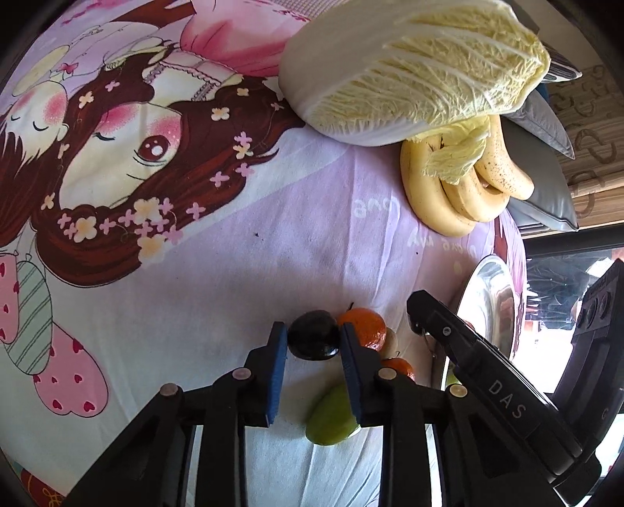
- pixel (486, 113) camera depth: 8.8 centimeters.
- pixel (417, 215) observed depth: 21.1 centimeters.
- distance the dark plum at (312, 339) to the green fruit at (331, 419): 6.2 centimeters.
